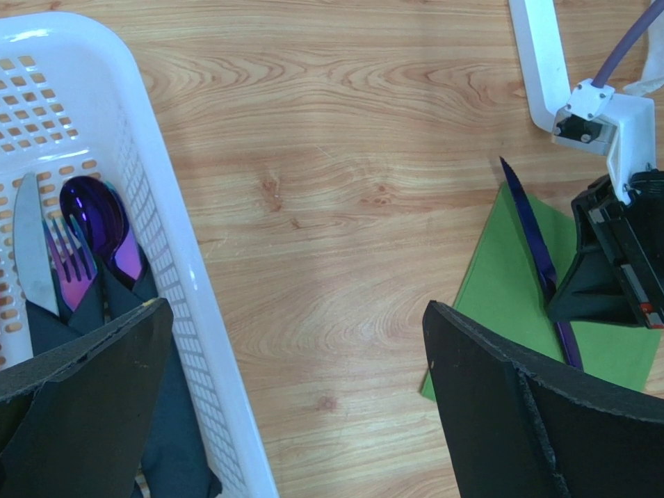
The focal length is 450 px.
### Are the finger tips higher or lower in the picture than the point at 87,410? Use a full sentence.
The finger tips are higher in the picture.

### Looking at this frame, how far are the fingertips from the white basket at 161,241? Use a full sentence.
The distance from the fingertips to the white basket at 161,241 is 13.5 cm.

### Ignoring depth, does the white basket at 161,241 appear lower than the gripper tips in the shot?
No.

